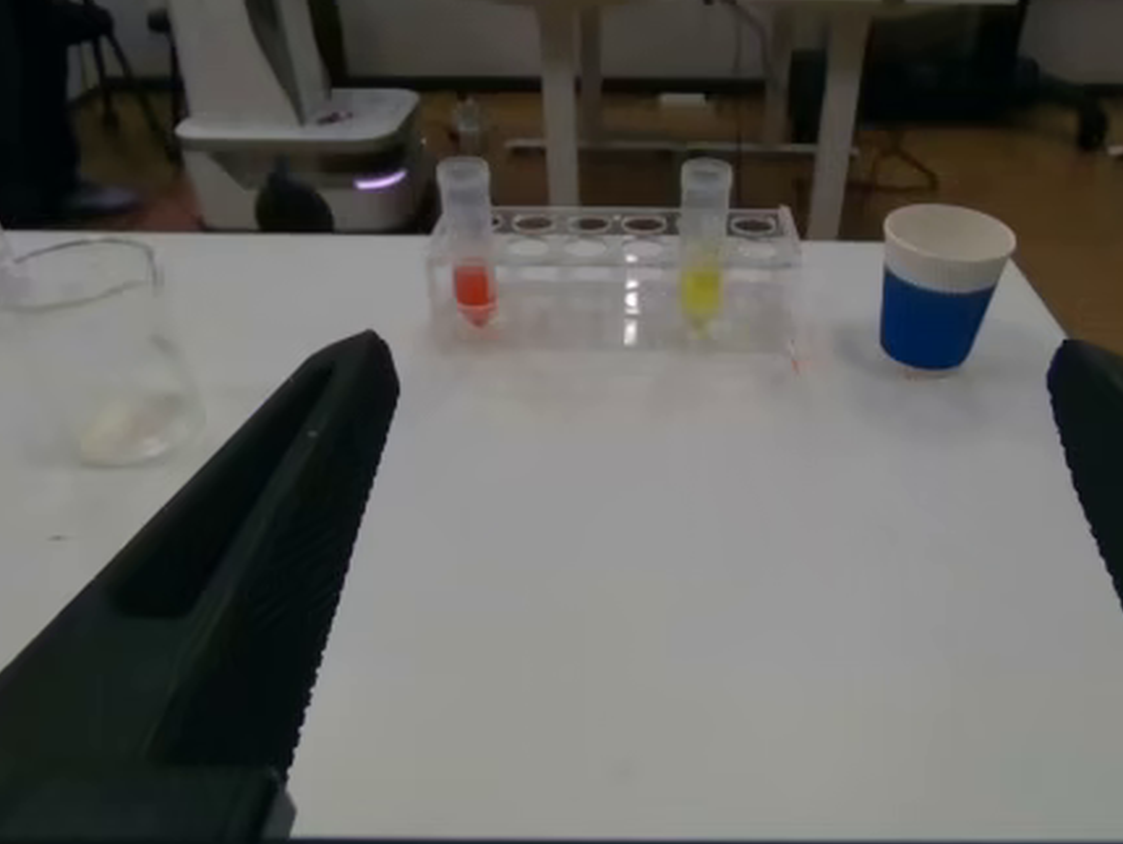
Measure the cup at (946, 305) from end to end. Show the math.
True size ≈ 10.8 cm
Opposite edges: (943, 370), (952, 206)
Apparent size = √((952 - 943)² + (370 - 206)²) = 164 px
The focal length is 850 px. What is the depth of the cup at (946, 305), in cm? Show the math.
Distance from the camera = focal length × true size / apparent size = 850 × 10.8 / 164 = 56.0 cm
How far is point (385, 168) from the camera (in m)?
2.237
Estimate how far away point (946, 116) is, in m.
3.164
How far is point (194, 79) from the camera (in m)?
2.092
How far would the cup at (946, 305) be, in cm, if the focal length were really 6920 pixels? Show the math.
Distance from the camera = focal length × true size / apparent size = 6920 × 10.8 / 164 = 455.7 cm
